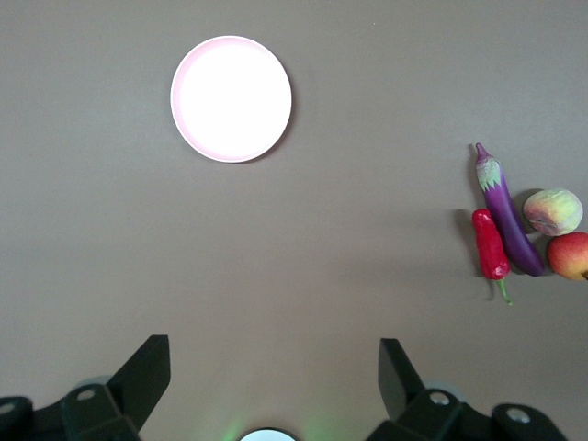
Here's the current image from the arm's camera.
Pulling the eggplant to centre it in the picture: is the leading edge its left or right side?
Left
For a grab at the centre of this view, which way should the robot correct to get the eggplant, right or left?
Right
